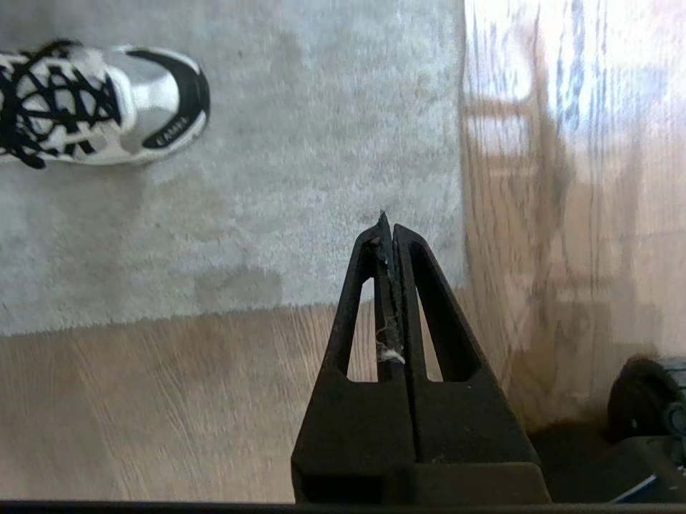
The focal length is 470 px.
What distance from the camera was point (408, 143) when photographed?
0.472 m

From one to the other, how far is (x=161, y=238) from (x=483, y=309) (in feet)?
1.241

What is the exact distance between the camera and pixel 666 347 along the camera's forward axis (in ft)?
1.792

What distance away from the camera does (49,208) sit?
520 millimetres

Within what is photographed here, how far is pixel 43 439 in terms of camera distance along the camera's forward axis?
2.037 feet

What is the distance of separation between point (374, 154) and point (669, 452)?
1.219ft

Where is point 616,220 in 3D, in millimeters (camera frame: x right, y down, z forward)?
(302, -40, 507)

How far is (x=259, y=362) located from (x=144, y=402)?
0.165m

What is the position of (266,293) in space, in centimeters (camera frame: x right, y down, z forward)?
(-8.7, 4.2, 53.1)

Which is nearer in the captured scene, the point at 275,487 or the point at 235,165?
the point at 235,165

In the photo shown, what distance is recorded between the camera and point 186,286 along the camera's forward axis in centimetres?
53.7

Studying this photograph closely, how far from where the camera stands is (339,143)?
47.9cm

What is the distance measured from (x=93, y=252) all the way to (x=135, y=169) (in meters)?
0.112

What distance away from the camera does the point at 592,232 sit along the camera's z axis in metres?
0.512

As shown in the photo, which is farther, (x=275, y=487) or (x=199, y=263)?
(x=275, y=487)

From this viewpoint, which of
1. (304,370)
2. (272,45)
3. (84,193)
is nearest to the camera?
(272,45)

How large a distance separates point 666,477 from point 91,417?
0.633 meters

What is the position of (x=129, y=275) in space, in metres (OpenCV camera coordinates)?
(-0.246, 0.022, 0.538)

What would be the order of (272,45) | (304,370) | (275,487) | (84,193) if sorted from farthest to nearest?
(275,487)
(304,370)
(84,193)
(272,45)

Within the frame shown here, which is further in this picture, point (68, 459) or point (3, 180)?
point (68, 459)

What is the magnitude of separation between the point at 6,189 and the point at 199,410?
0.340m

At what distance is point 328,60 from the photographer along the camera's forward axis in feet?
1.511

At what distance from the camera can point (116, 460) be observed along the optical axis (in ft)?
2.044
